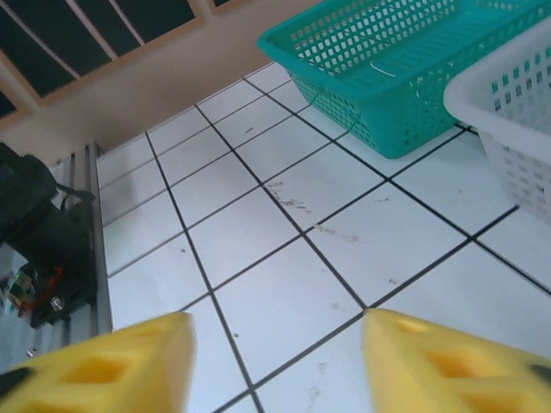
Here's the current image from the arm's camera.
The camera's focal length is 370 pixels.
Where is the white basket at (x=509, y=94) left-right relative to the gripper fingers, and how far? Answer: Right 17.4 centimetres.
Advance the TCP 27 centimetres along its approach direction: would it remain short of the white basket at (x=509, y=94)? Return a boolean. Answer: False
